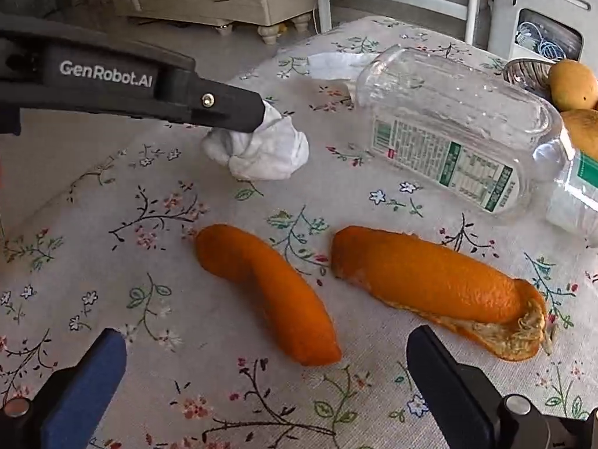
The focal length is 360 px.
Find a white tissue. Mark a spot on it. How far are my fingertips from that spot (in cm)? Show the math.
Where the fingertips would meet: pixel (267, 333), depth ≈ 12.9 cm
White tissue: pixel (270, 152), depth ≈ 15.3 cm
Ahead = object depth - fingertip depth = 15.3 - 12.9 = 2.4 cm
Right of the fingertips ≈ 0.1 cm
Down from the fingertips ≈ -7.2 cm
Total distance = √(ahead² + right² + down²) = √(2.4² + 0.1² + (-7.2)²) = 7.6 cm
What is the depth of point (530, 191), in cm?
12.1
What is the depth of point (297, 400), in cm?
11.8
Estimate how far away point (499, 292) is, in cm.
11.1
